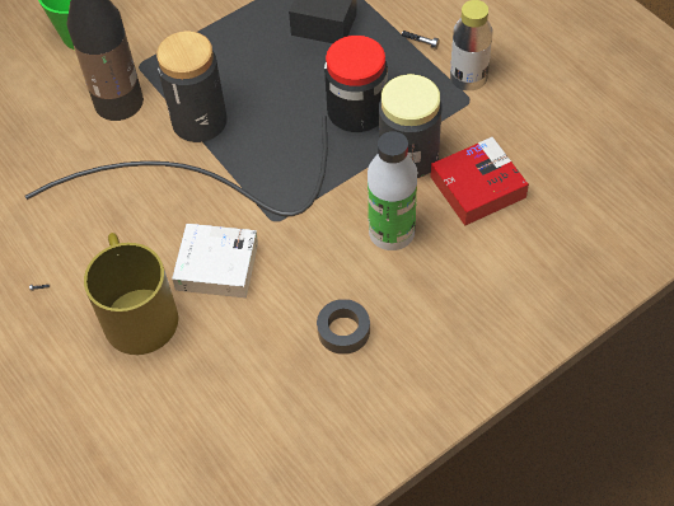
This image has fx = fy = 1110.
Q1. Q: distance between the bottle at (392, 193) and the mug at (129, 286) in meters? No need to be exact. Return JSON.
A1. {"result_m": 0.3}

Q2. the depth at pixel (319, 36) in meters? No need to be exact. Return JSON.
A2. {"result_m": 1.4}

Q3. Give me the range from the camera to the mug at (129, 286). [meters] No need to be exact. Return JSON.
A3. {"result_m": 1.2}

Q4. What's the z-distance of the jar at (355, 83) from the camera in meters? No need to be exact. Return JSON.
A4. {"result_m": 1.2}

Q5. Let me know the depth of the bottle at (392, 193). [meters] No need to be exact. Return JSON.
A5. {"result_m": 1.1}

